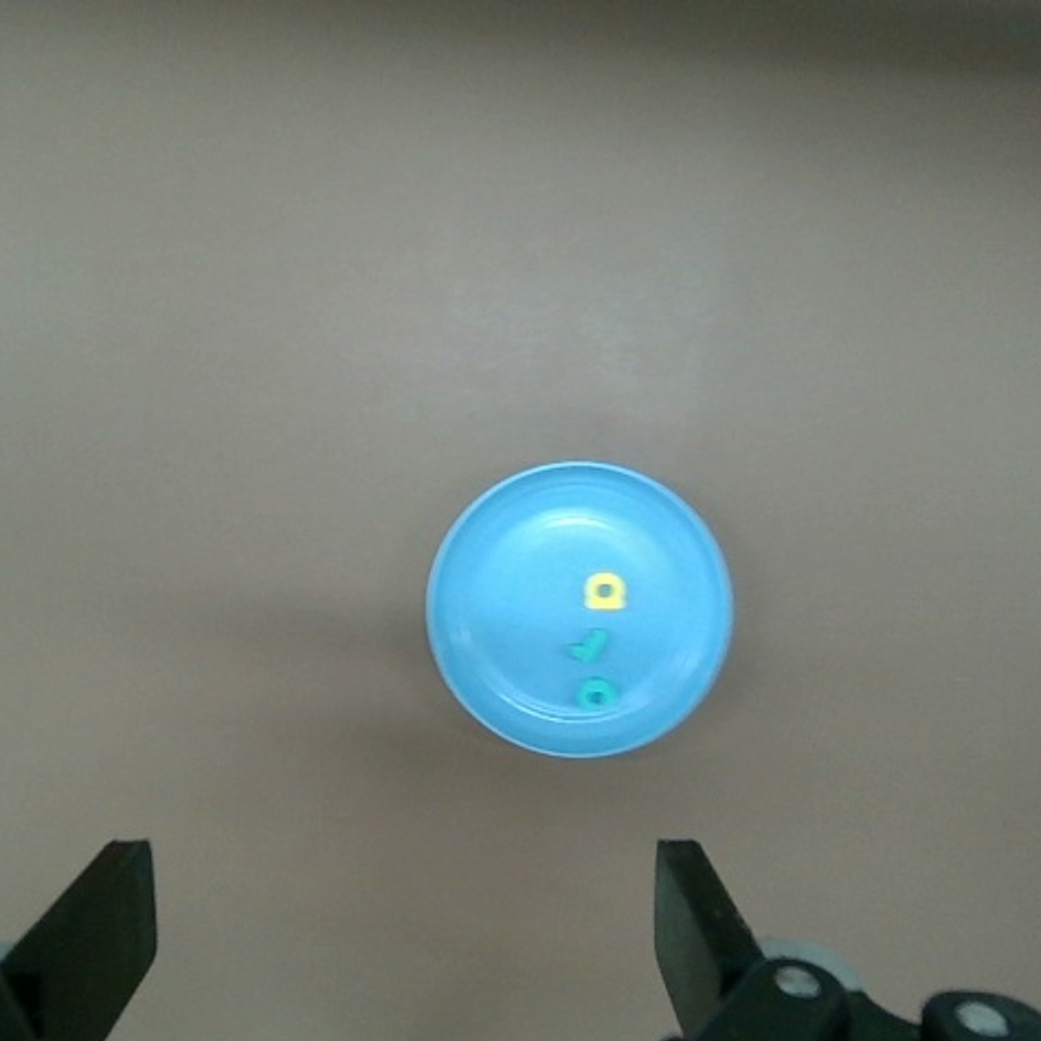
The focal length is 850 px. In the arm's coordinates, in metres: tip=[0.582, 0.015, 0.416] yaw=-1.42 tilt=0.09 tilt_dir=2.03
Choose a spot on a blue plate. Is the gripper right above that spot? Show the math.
Blue plate: at (578, 598)
Spot straight below the gripper: (501, 556)
Gap right in the picture ≈ 0.052 m
Gap up in the picture ≈ -0.029 m
Picture right, in the arm's axes = (cos(yaw), sin(yaw)) = (cos(-1.42), sin(-1.42)) = (0.150, -0.989)
Picture up, in the arm's axes = (-sin(yaw), cos(yaw)) = (0.989, 0.150)
Move = gap right × picture right + gap up × picture up = 0.052 × (0.150, -0.989) + (-0.029) × (0.989, 0.150) = (-0.021, -0.056) m
Target = tip + move = (0.582, 0.015) + (-0.021, -0.056) = (0.561, -0.041) m
Length of the move = √((-0.021)² + (-0.056)²) = 0.060 m
Lined up (within 0.02 m)? 0.060 ≥ 0.02, so no
